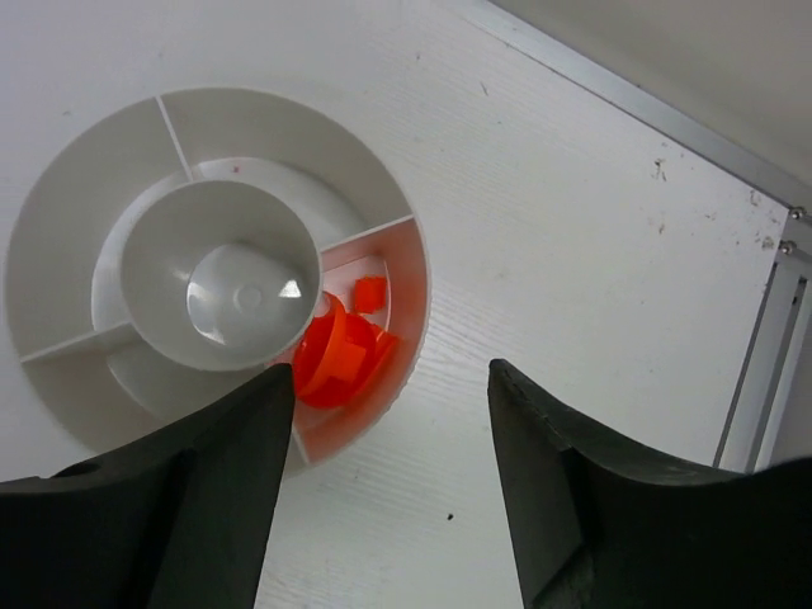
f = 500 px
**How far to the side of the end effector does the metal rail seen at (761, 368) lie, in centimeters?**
right: 26.4

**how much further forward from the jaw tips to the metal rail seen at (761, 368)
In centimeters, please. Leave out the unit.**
11.6

